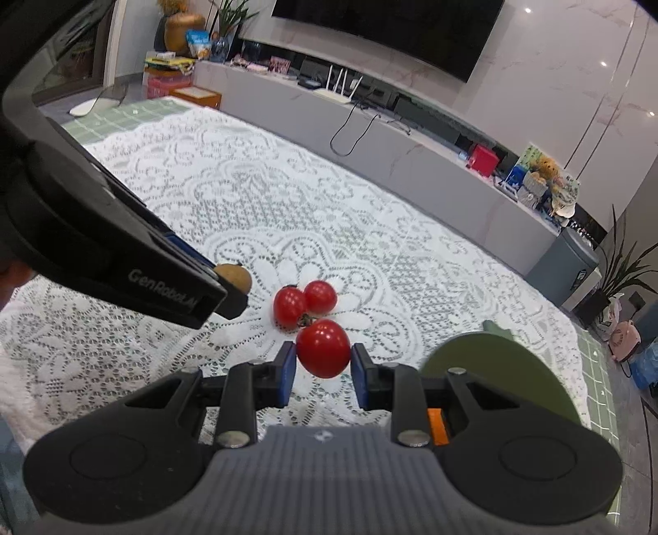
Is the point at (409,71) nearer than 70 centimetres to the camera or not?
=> No
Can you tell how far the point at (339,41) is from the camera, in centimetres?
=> 138.0 centimetres
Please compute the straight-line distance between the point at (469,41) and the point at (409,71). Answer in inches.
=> 15.4 inches
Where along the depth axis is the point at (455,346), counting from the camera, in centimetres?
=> 19.8 centimetres
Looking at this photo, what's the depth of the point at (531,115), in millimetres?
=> 1166 millimetres
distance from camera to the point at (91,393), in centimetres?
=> 15.9 centimetres
